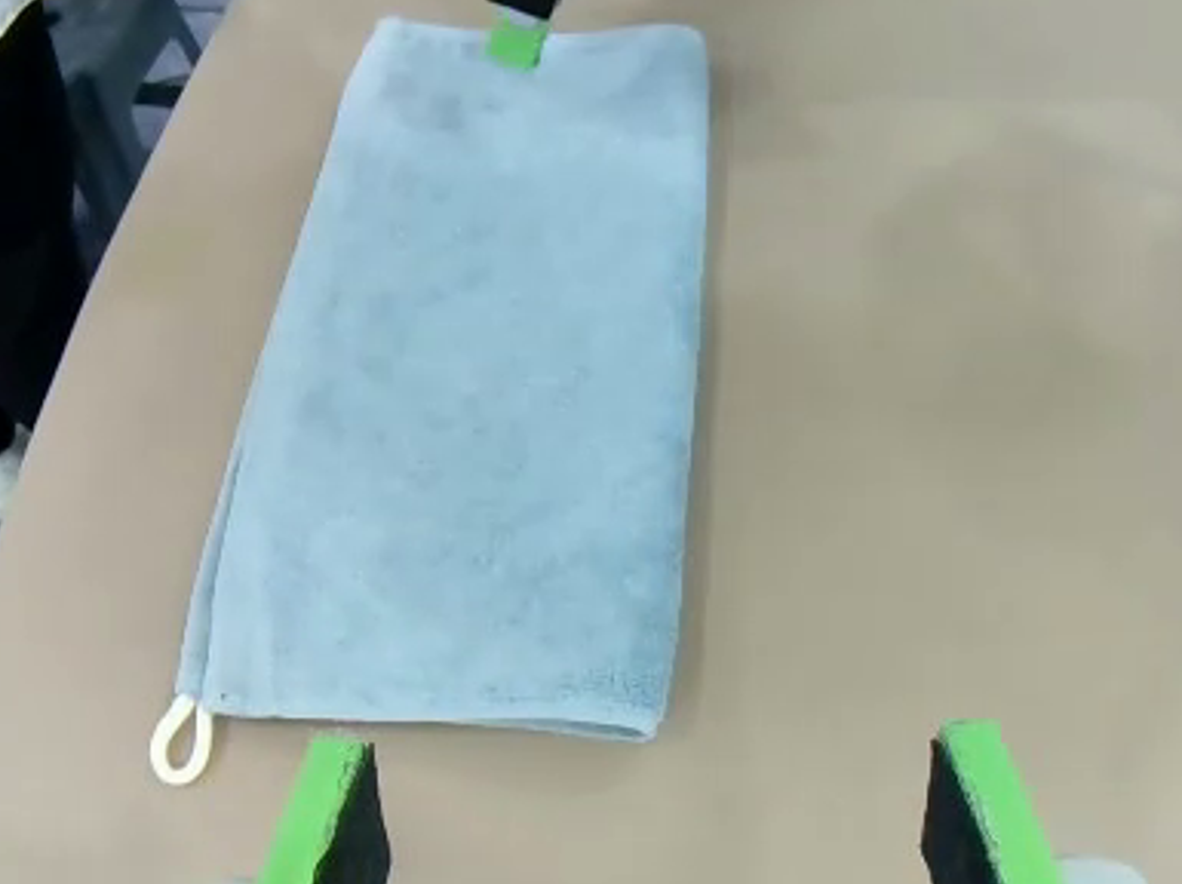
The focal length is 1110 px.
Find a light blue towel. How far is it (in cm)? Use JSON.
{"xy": [449, 532], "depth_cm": 40.5}
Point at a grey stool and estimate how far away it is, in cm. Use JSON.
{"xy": [115, 32], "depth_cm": 117.9}
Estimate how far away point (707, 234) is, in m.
0.480
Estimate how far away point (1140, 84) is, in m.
0.554
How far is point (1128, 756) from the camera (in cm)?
38.2
